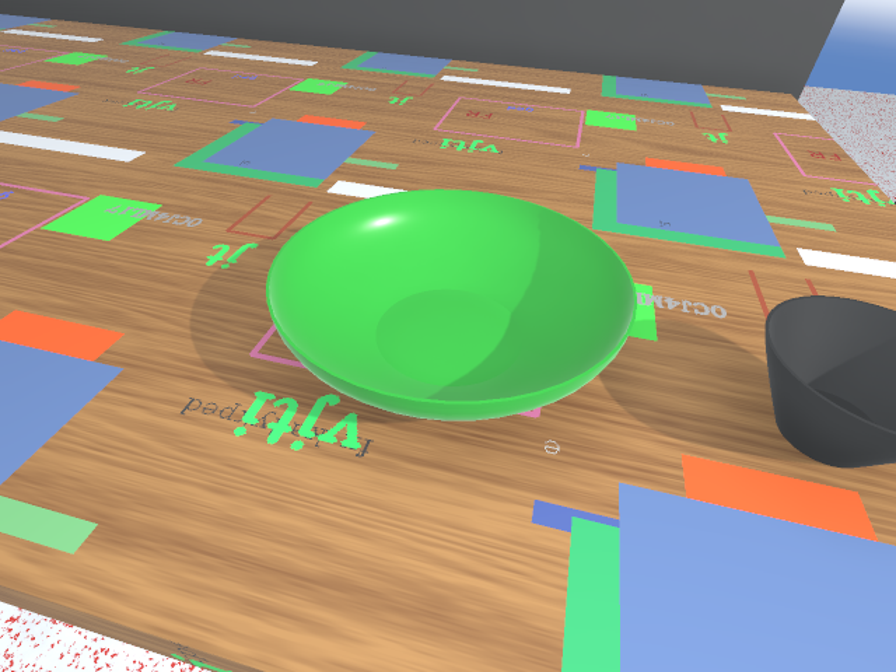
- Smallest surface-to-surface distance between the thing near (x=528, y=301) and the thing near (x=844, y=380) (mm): 53 mm
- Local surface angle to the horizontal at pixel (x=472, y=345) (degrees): 0°
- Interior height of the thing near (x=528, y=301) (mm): 43 mm
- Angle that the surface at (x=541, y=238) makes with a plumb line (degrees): 37°
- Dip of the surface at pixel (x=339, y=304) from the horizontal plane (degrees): 29°
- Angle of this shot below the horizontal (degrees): 41°
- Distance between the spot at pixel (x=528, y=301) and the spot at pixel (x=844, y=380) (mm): 159 mm
